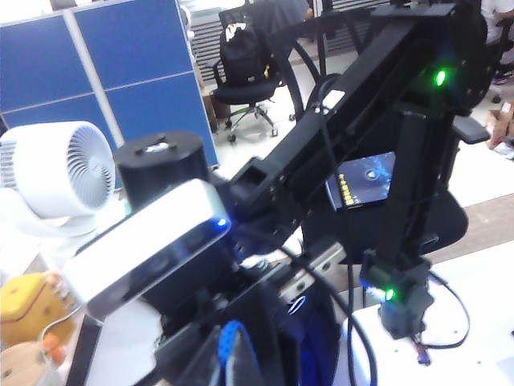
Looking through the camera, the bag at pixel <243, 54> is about 2.58 metres away.
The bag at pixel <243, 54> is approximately 0.32 metres in width.
